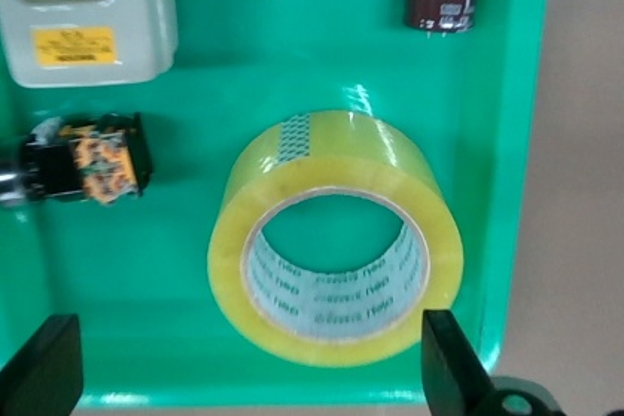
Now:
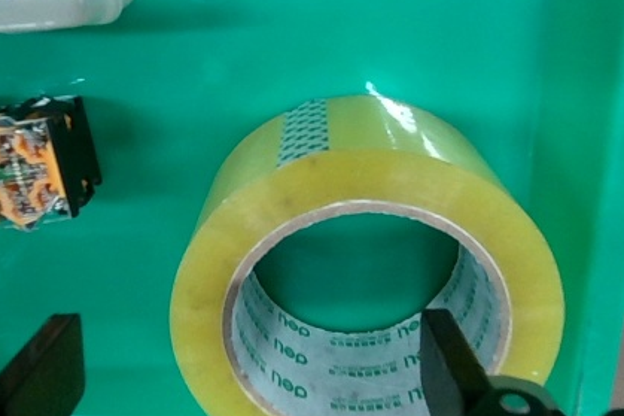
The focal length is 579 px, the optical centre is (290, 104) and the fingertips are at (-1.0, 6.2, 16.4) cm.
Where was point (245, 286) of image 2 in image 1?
[256, 242]
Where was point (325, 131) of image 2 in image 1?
[307, 141]
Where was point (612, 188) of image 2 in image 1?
[500, 176]
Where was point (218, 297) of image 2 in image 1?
[238, 249]
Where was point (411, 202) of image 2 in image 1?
[362, 187]
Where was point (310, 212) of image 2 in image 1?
[297, 194]
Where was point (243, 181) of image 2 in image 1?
[254, 174]
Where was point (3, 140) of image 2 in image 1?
[92, 147]
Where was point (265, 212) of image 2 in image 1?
[268, 194]
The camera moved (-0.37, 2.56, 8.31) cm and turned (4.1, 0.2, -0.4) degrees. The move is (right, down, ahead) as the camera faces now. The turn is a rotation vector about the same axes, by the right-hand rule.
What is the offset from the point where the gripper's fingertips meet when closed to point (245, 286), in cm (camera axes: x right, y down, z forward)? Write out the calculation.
Match in image 1: (256, 242)
Lens distortion: small
With the camera's turn undone = (256, 242) rotated by (-4.1, -0.2, 0.4) degrees = (252, 286)
Shift in x = 252 - 245 = 7 px, too small to triangulate
Depth ~ 19.5 cm
Right of the camera = (x - centre x) * depth / focal length = (245 - 290) * 19.5 / 579 = -1.5 cm
Down from the camera = (y - centre y) * depth / focal length = (286 - 104) * 19.5 / 579 = 6.1 cm
From the fingertips = (right, down, depth) - fingertips = (-1.5, 6.1, 19.5) - (-1.0, 6.2, 16.4) = (-0.5, -0.1, 3.1) cm
If I closed now, would that point be between the fingertips? no
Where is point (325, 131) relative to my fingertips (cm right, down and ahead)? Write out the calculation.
Match in image 1: (307, 141)
Lens distortion: small
With the camera's turn undone = (307, 141) rotated by (-4.1, -0.2, 0.4) degrees = (305, 183)
Shift in y = 183 - 131 = 52 px
Pixels from centre = 183 - 104 = 79 px
Depth = (focal length * move down - pixels from centre * move ahead) / shift = (579 * 2.56 - 79 * 8.31) / 52 = (1482.24 - 656.49) / 52 = 825.75 / 52 = 15.9 cm
Right of the camera = (x - centre x) * depth / focal length = (325 - 290) * 15.9 / 579 = 1.0 cm
Down from the camera = (y - centre y) * depth / focal length = (131 - 104) * 15.9 / 579 = 0.7 cm
From the fingertips = (right, down, depth) - fingertips = (1.0, 0.7, 15.9) - (-1.0, 6.2, 16.4) = (2.0, -5.5, -0.5) cm
If I closed now, would that point be between the fingertips? no
